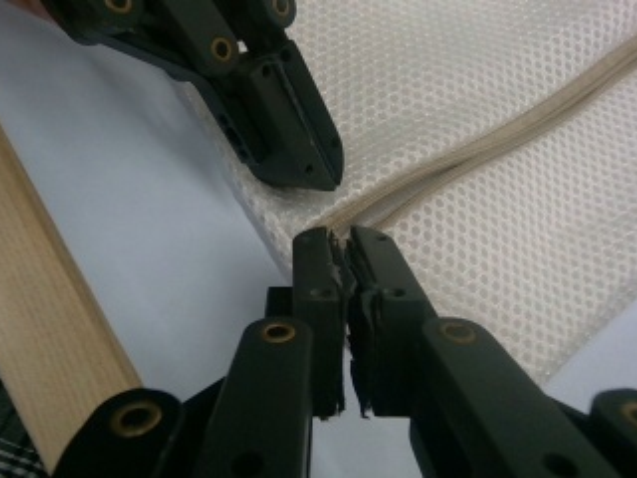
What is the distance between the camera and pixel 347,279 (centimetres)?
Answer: 9 cm
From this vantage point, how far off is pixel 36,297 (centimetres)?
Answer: 13 cm
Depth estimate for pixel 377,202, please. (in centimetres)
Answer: 12 cm
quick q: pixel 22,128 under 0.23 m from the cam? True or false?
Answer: true
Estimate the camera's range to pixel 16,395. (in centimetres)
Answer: 12 cm
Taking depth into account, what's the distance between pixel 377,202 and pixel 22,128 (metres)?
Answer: 0.10 m
